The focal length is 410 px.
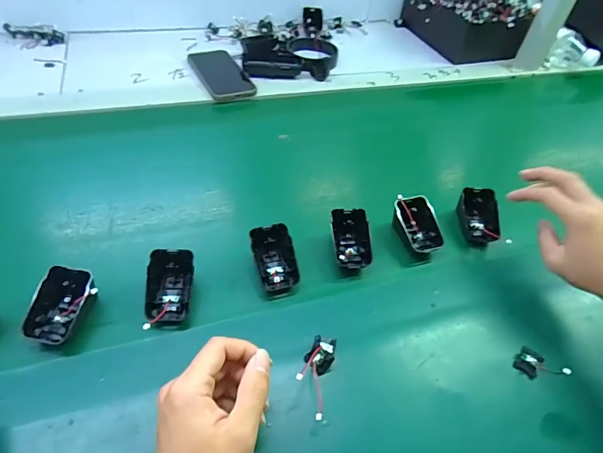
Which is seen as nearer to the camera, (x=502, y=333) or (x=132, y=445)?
(x=132, y=445)

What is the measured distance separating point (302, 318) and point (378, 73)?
0.563 metres

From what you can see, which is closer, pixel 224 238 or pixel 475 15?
pixel 224 238

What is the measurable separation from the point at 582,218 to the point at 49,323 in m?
0.515

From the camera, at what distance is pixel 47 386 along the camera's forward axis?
0.359 metres

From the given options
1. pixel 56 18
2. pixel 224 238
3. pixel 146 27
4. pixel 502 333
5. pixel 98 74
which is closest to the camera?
pixel 502 333

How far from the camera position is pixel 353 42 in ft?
2.946

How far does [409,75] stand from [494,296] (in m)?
0.515

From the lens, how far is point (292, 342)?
0.406 metres

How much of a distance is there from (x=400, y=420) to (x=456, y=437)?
0.050 metres

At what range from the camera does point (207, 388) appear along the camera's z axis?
0.927 ft

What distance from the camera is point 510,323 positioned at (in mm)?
441

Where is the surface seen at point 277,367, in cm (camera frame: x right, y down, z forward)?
(-2.3, 13.1, 38.5)

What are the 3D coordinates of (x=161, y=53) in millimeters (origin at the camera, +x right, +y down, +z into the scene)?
(-264, -326, 779)

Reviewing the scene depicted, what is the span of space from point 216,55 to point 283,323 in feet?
1.863

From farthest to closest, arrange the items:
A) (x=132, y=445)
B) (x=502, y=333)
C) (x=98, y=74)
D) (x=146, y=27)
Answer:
(x=146, y=27)
(x=98, y=74)
(x=502, y=333)
(x=132, y=445)

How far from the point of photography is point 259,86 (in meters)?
0.713

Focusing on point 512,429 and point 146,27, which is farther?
point 146,27

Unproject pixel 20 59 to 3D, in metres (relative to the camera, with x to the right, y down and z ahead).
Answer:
(-0.484, -0.288, 0.713)

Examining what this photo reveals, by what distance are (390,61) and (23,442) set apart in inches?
33.16

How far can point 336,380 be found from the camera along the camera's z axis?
1.255 feet

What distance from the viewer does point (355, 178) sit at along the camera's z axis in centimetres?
89.1

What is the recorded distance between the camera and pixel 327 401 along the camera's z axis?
37.1 cm
